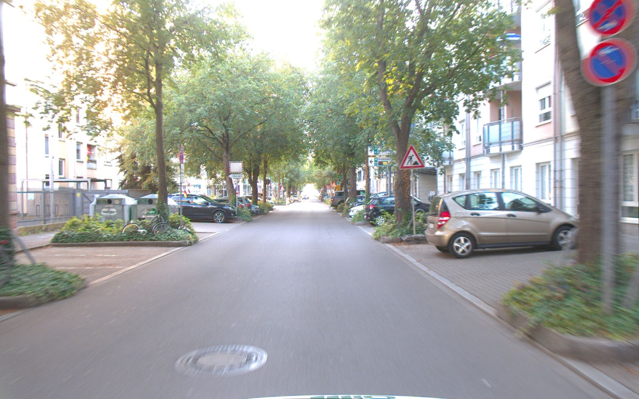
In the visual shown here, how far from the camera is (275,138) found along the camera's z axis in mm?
43168

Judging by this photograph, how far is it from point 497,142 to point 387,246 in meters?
10.7

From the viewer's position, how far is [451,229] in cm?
1302

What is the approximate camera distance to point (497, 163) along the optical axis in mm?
26448

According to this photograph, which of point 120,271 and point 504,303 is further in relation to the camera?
point 120,271

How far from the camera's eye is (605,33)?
5239 millimetres

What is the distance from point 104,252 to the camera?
16.2 m

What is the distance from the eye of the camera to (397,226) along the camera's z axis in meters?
18.2

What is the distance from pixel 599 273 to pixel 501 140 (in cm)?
1920

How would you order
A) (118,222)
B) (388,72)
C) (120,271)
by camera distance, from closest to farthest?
(120,271), (388,72), (118,222)

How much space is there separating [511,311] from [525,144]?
17.7 metres

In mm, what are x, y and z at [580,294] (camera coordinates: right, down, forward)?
(2793, 1024, 5874)

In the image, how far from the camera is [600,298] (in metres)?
5.74

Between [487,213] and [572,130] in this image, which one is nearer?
[487,213]

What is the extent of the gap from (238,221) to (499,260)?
24.0 meters

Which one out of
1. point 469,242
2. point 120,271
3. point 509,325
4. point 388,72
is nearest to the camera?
point 509,325

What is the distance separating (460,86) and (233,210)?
1742 cm

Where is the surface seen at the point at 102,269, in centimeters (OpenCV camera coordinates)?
(-518, 162, 1252)

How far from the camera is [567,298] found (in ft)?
19.2

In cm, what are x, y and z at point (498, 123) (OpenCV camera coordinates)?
(811, -324, 2508)

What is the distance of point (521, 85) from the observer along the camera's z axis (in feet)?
77.6

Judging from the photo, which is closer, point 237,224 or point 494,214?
point 494,214

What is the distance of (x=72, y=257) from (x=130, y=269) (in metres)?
3.61
